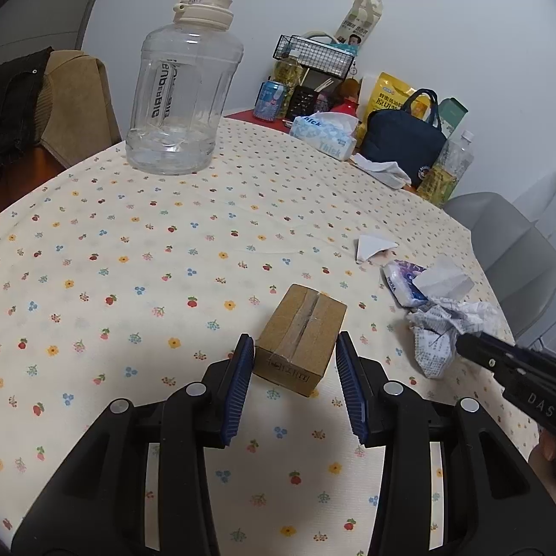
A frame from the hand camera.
Q1. What distance is there between the printed paper ball at (443, 342) and the flowered cloth at (122, 257)? I need it in m.
A1. ~0.258 m

Q2. Would you mind estimating how wide the small brown box at (300, 338) is? I need it in m.
A2. ~0.032 m

Q3. How much does the small brown box at (300, 338) measure along its longest side? I need it in m.
A3. ~0.051 m

